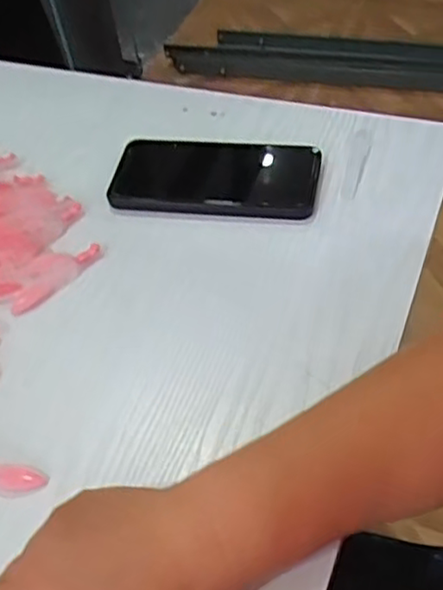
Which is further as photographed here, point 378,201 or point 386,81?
point 386,81

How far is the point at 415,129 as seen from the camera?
53.5 centimetres

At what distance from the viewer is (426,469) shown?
0.998 ft

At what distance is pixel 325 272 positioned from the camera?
1.489ft

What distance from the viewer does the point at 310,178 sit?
53.6cm

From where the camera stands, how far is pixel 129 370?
0.42 m

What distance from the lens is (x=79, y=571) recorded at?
0.892ft

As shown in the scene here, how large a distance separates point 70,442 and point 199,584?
145 millimetres

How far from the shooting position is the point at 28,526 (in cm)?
35.6

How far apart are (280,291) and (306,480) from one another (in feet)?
0.58

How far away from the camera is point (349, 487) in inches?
11.58

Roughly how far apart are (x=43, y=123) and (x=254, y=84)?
4.411 feet

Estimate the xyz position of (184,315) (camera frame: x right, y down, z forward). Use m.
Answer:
(-0.025, 0.014, 0.442)

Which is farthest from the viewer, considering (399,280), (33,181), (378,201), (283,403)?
(33,181)

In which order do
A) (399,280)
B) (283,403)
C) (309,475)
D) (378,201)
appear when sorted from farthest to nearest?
(378,201), (399,280), (283,403), (309,475)

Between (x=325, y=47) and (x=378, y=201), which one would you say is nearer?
(x=378, y=201)

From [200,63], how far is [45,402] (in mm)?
1708

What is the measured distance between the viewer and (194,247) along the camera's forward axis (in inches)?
19.07

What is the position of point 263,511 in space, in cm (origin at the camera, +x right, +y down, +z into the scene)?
(1.9, 9.8, 28.8)

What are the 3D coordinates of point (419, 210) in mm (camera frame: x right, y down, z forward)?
(138, -58, 467)

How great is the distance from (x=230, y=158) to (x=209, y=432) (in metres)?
0.25

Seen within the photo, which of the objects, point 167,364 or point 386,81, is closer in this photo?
point 167,364

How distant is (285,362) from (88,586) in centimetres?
19.0
